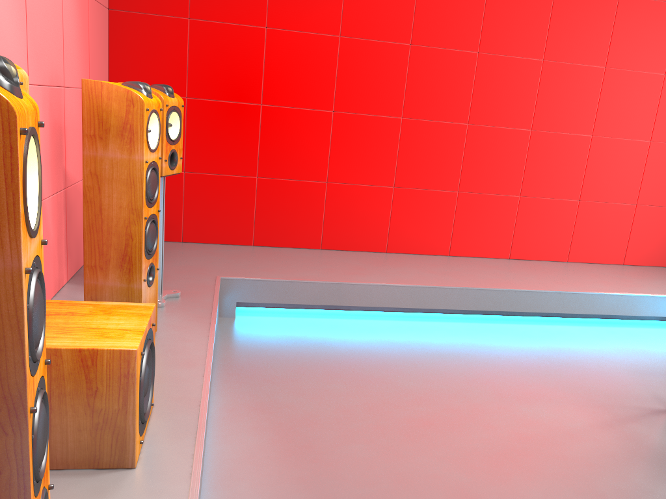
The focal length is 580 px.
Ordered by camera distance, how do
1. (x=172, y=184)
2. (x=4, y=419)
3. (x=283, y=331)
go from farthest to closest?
(x=172, y=184) → (x=283, y=331) → (x=4, y=419)

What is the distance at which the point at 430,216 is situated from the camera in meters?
4.34

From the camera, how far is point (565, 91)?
4.26 meters

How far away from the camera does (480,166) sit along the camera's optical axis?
4.31 metres

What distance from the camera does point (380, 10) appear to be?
3919 mm

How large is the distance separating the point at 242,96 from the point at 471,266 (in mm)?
2014

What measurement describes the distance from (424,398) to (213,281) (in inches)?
54.0

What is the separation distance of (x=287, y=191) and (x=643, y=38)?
286 centimetres

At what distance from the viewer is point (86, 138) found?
212 centimetres

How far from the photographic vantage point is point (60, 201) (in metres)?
2.86

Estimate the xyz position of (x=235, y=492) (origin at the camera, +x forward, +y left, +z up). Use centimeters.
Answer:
(192, 32, -81)

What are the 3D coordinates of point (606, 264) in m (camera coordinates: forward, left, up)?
(4.68, -2.22, -0.12)

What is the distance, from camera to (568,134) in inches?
171

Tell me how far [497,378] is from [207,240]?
7.27 ft

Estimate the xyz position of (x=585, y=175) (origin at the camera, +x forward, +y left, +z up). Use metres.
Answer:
(4.46, -1.95, 0.57)

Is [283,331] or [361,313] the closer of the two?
[283,331]

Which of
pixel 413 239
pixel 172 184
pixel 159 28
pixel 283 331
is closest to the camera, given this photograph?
pixel 283 331

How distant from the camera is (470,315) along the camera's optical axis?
3905 mm

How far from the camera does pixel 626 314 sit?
389cm

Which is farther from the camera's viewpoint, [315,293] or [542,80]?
[542,80]

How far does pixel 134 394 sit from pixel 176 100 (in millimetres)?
1611

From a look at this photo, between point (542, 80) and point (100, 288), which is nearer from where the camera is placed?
point (100, 288)

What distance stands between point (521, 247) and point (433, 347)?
5.37 ft
